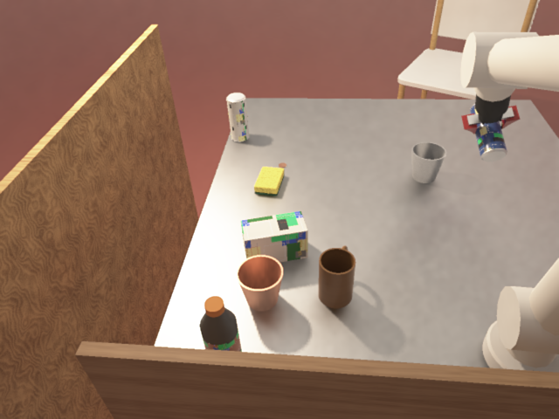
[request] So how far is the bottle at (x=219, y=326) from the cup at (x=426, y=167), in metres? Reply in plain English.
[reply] roughly 0.669 m
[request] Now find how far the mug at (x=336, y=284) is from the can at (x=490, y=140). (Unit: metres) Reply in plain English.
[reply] Roughly 0.478 m.
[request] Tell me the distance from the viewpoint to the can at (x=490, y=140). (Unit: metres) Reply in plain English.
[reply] Approximately 0.954 m.
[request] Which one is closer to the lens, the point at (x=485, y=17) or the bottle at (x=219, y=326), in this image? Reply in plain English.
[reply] It looks like the bottle at (x=219, y=326) is nearer.
